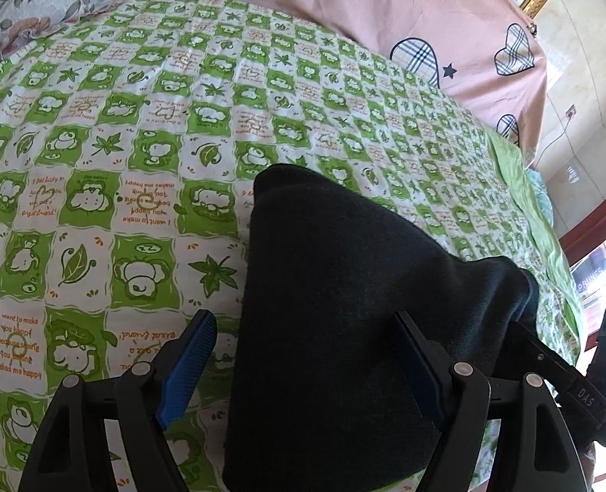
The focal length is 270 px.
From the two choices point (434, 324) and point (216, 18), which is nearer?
point (434, 324)

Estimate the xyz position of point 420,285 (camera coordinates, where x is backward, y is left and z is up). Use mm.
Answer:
(-132, -62, -21)

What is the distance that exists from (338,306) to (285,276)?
0.082ft

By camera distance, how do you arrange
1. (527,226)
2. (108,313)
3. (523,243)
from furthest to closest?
(527,226)
(523,243)
(108,313)

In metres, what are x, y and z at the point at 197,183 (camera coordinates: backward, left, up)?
(-0.174, 0.073, 0.043)

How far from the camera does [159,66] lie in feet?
0.671

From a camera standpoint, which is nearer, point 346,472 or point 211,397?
point 346,472

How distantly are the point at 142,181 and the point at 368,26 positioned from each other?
0.507 meters

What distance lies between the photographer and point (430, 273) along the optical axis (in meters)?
0.139

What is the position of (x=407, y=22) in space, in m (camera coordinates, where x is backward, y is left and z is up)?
(-0.383, -0.215, 0.457)

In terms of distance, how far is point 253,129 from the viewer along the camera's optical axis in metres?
0.224

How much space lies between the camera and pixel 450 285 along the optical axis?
0.451ft

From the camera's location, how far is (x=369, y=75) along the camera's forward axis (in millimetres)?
396

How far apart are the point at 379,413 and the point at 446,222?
27.3 cm

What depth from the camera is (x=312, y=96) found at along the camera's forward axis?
1.010ft

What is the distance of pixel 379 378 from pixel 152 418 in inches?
3.47

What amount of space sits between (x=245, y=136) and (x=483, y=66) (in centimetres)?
71.6

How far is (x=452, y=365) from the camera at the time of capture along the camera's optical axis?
7.1cm

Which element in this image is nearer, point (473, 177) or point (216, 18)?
point (216, 18)

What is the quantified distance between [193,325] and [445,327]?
0.121 m

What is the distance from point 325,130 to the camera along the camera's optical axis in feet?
0.897

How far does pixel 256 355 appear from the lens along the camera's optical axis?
0.100 metres

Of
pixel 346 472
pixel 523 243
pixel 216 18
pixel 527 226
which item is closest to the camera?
pixel 346 472
